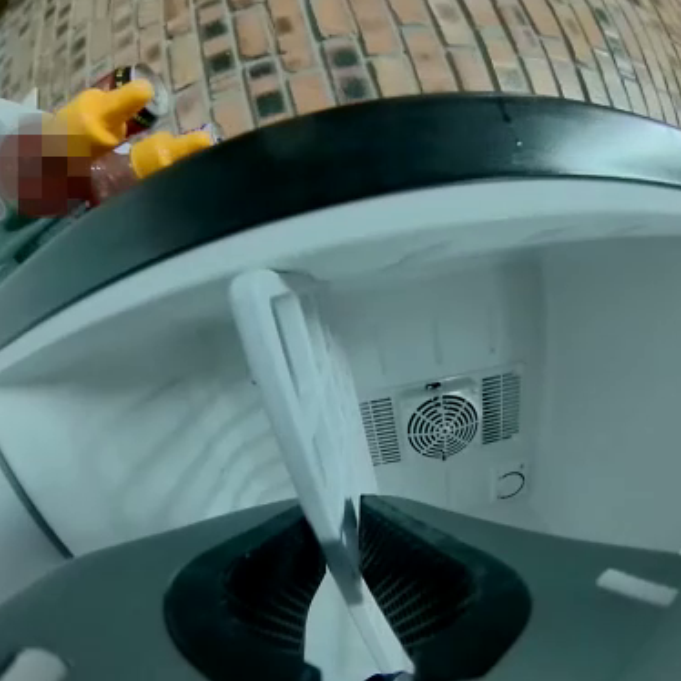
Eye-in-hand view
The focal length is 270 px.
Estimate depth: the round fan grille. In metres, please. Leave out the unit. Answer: 0.295
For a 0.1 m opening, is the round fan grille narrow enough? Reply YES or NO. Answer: YES
